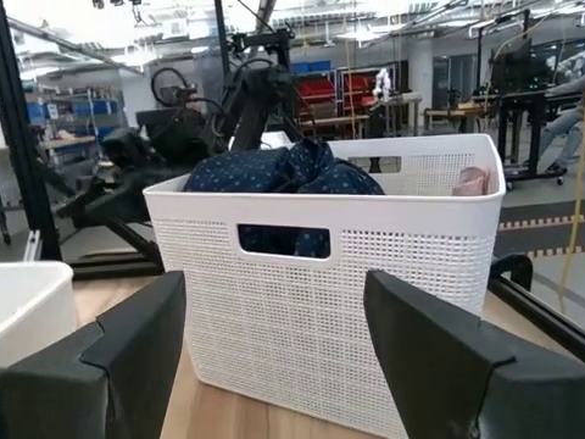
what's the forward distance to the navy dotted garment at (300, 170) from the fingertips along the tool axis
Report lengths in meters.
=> 0.343
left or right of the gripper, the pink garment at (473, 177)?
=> right
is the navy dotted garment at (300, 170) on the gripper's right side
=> Yes
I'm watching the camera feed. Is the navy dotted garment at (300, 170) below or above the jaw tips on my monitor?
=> Above
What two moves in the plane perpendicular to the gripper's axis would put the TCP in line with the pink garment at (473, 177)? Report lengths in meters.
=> right 0.228 and down 0.041
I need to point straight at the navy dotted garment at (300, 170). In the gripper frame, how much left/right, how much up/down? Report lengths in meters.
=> right 0.062 and down 0.047
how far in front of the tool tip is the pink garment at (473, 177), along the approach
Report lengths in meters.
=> 0.289
